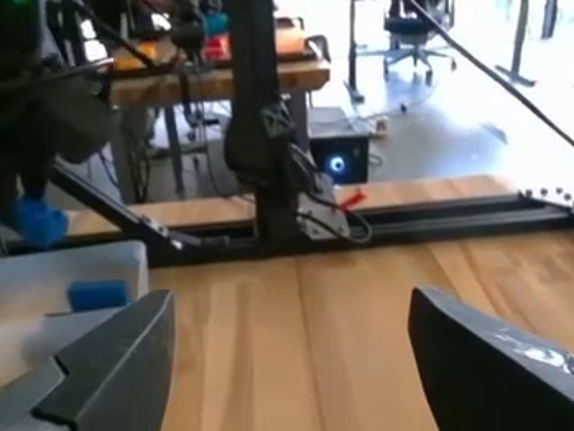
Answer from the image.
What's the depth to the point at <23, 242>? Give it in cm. 64.8 cm
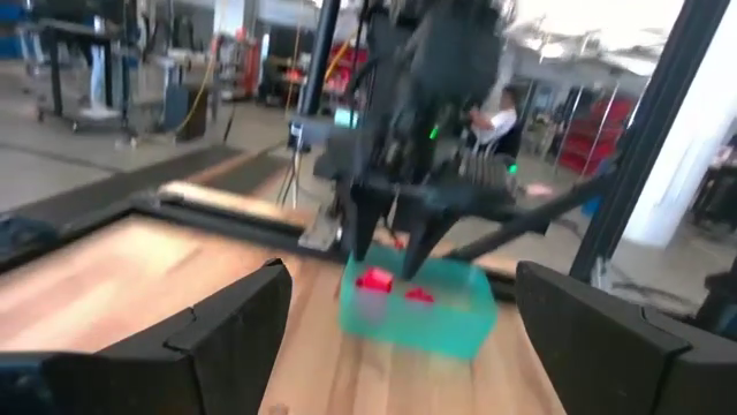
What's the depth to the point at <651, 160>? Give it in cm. 48.7 cm
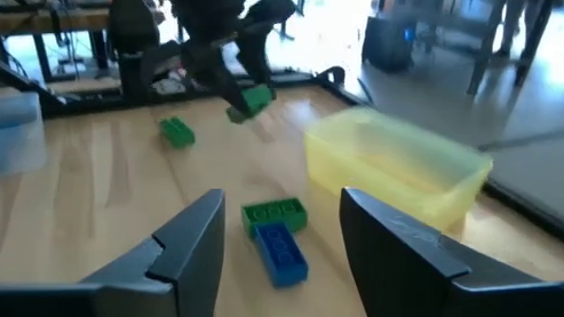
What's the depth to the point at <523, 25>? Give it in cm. 336.4 cm
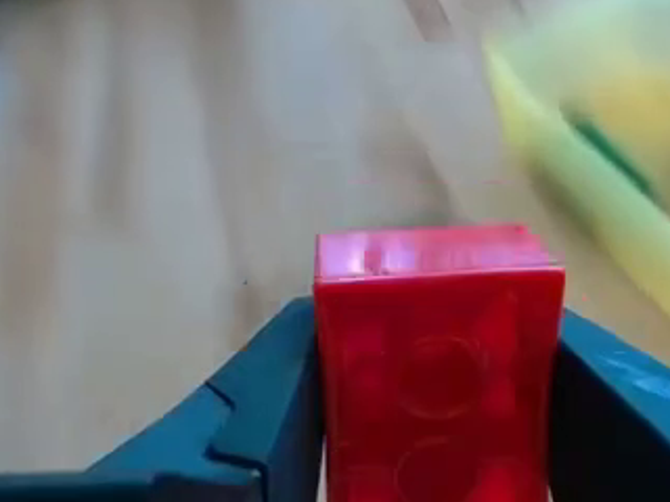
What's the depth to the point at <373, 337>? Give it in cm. 8.5 cm
